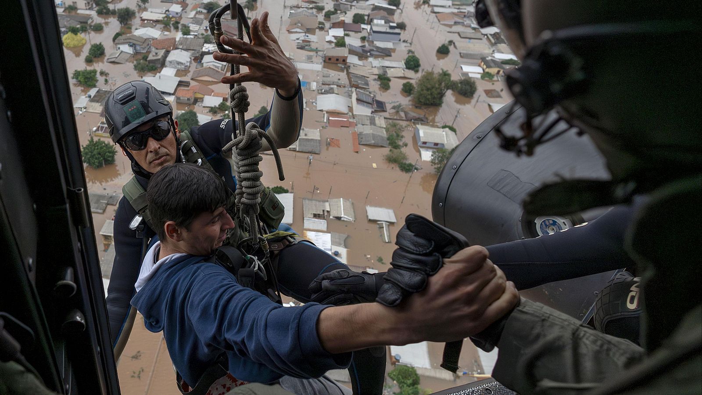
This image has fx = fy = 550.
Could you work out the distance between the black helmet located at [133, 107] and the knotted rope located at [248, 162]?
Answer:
53 cm
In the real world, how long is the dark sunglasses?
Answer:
14 cm
